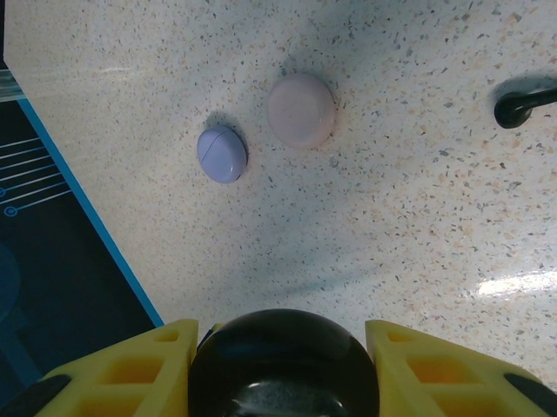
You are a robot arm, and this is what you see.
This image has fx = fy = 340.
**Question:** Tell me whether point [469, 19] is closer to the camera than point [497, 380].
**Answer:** No.

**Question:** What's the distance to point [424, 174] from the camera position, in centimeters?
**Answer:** Looks like 20.3 cm.

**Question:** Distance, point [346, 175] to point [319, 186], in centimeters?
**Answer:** approx 2.5 cm

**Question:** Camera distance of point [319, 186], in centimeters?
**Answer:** It's roughly 25.5 cm from the lens.

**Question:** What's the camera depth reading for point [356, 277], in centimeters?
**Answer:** That's 26.9 cm.

